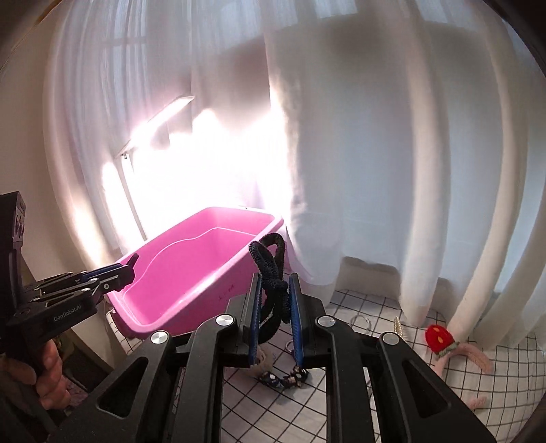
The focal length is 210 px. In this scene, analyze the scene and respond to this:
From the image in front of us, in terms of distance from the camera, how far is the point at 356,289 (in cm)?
46.1

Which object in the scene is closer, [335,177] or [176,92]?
[335,177]

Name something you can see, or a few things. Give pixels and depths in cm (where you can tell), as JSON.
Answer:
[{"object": "black knotted hair tie", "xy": [270, 269]}, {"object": "plush charm", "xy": [283, 378], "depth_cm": 29.5}, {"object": "tub", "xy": [191, 273], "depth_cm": 52.7}]

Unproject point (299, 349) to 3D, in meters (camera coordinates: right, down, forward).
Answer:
(0.009, 0.042, 0.067)

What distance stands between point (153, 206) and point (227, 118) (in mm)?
373

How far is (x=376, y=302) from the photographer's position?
422 millimetres

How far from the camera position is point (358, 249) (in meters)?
0.424

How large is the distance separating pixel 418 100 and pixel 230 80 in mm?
367

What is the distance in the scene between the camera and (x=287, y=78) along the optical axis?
248 mm

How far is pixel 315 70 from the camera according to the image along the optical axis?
24.6 cm

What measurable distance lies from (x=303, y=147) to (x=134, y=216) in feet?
1.858

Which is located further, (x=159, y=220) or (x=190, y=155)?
(x=159, y=220)

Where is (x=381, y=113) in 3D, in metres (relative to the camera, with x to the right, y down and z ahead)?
(0.178, -0.197, 0.276)

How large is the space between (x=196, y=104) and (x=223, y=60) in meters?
0.121

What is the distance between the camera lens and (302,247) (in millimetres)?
386

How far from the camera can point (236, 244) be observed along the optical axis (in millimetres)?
554

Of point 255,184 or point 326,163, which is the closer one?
point 326,163

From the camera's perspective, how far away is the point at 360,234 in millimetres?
408
